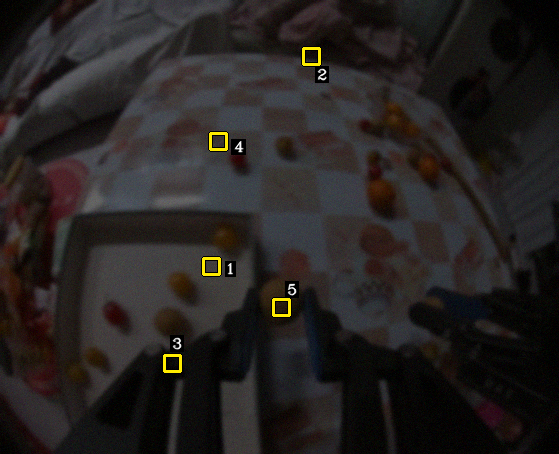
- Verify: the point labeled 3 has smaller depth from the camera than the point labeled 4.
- yes
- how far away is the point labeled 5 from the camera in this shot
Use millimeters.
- approx. 106 mm
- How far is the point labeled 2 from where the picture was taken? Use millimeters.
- approx. 639 mm
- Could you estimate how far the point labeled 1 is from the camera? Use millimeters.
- approx. 194 mm
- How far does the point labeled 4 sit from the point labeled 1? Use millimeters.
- approx. 167 mm
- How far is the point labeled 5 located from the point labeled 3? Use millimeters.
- approx. 61 mm
